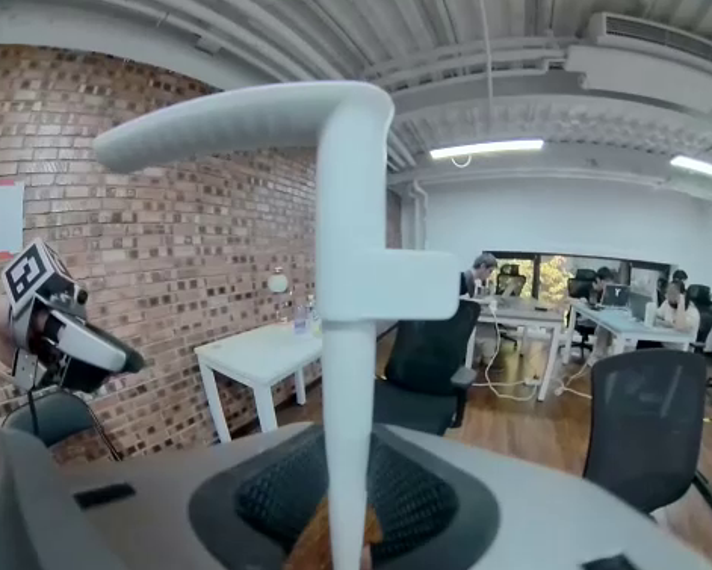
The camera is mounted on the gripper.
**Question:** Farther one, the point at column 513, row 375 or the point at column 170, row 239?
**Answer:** Farther: the point at column 513, row 375

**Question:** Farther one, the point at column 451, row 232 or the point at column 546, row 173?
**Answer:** Farther: the point at column 451, row 232

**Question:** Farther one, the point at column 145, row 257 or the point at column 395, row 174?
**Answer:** Farther: the point at column 395, row 174

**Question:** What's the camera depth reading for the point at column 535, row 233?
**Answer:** 2.96 meters from the camera.

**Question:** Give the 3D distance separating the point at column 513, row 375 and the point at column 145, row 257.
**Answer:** Somewhere around 3.15 meters.

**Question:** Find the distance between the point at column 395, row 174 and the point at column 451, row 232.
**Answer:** About 1.29 meters, straight-line.

